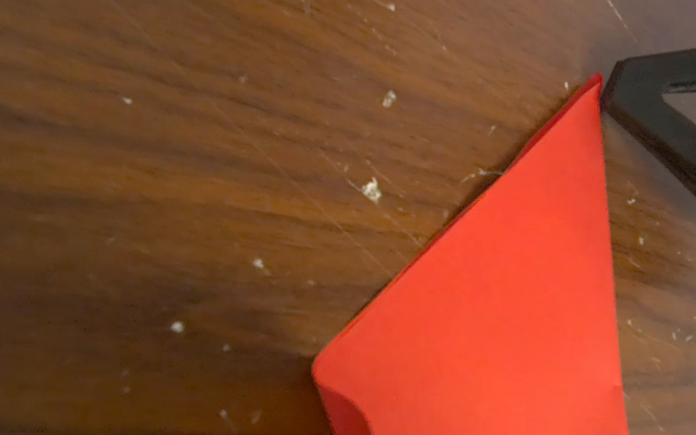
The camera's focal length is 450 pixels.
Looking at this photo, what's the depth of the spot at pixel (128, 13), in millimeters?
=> 91mm
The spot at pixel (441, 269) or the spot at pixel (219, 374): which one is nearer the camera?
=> the spot at pixel (219, 374)
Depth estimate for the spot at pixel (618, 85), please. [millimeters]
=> 150mm
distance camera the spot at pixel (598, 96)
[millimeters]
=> 157mm
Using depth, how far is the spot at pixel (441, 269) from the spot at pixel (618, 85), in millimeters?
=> 92mm
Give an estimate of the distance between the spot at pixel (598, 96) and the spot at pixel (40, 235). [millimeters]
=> 166mm
